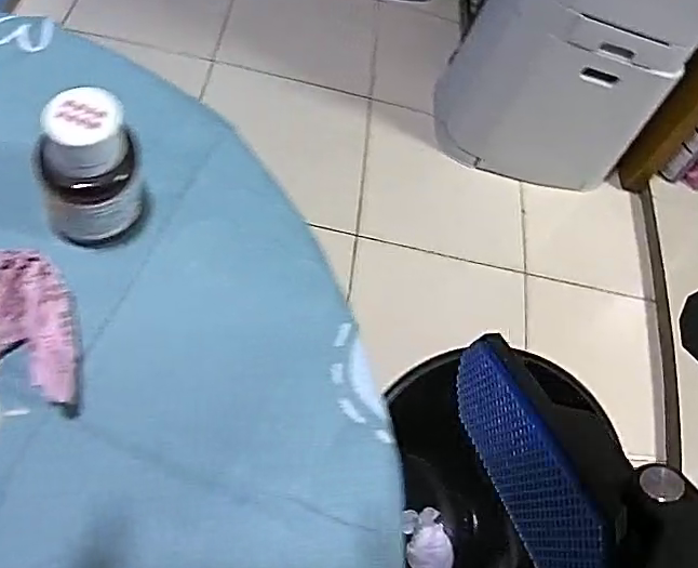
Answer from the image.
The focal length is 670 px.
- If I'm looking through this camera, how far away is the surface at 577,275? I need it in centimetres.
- From where the picture was taken, the surface at 577,275 is about 114 centimetres away.
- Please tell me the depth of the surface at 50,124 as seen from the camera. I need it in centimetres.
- The surface at 50,124 sits 23 centimetres from the camera.
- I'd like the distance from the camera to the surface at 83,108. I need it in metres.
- From where the picture was taken, the surface at 83,108 is about 0.24 metres away.
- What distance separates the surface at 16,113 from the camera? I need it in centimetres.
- The camera is separated from the surface at 16,113 by 31 centimetres.
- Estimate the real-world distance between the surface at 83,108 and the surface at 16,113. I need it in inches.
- The Euclidean distance from the surface at 83,108 to the surface at 16,113 measures 4 inches.
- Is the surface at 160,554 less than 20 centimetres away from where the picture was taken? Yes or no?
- No.
